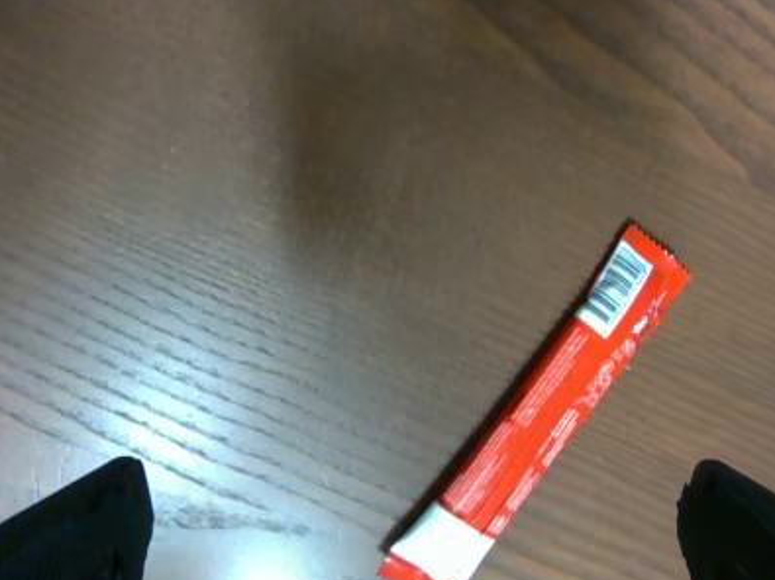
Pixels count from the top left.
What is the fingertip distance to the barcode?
about 16.0 cm

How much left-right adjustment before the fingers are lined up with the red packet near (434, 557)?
right by 0.9 cm

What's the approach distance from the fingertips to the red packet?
about 9.1 cm

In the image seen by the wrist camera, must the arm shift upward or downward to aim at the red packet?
down

